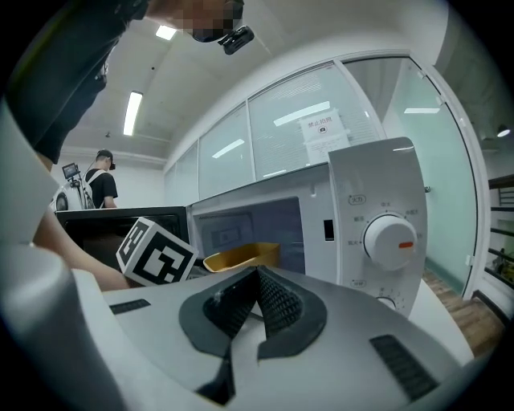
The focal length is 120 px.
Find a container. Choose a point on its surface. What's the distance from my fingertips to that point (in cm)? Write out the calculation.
Where the fingertips would meet: at (250, 263), depth ≈ 10.7 cm
Container: at (240, 258), depth ≈ 31.2 cm
Ahead = object depth - fingertip depth = 31.2 - 10.7 = 20.5 cm
Right of the fingertips ≈ -4.1 cm
Down from the fingertips ≈ 8.7 cm
Total distance = √(ahead² + right² + down²) = √(20.5² + (-4.1)² + 8.7²) = 22.6 cm
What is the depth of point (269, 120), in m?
1.046
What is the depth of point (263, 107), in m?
1.079
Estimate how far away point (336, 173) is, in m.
0.089
